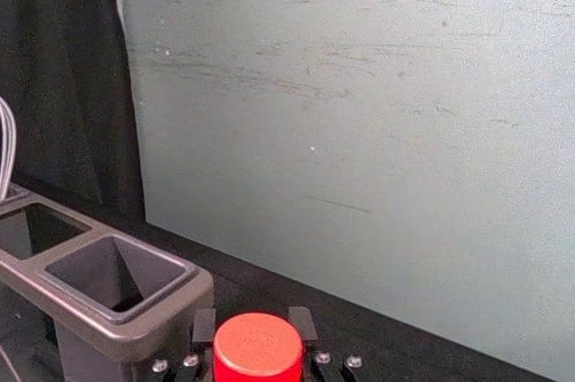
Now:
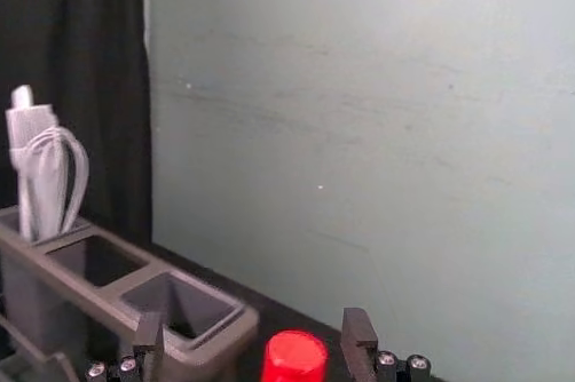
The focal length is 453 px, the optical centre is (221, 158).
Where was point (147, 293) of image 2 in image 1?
[85, 262]
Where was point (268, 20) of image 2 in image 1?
out of view
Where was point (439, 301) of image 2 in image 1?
[446, 259]
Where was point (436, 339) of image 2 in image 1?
[446, 299]
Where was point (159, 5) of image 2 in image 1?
out of view
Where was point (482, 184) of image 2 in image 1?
[485, 128]
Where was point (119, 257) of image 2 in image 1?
[62, 227]
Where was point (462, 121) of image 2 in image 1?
[459, 61]
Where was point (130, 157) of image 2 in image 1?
[113, 134]
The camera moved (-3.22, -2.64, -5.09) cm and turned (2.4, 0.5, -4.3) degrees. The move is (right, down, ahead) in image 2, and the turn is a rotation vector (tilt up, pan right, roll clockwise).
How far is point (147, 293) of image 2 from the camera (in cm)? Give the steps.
Same point in image 1: (85, 262)
Lens distortion: small
Corrected for the turn = (85, 262) rotated by (-2.4, -0.5, 4.3) degrees = (71, 272)
Shift in x = 71 - 147 = -76 px
Pixels from centre = 71 - 221 = -150 px
Depth = (focal length * move right - pixels from centre * move ahead) / shift = (453 * (-3.22) - (-150) * (-5.09)) / (-76) = (-1458.66 - 763.5) / (-76) = -2222.16 / (-76) = 29.2 cm
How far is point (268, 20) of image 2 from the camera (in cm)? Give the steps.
Same point in image 1: out of view, so can't triangulate
Estimated depth: about 79.4 cm
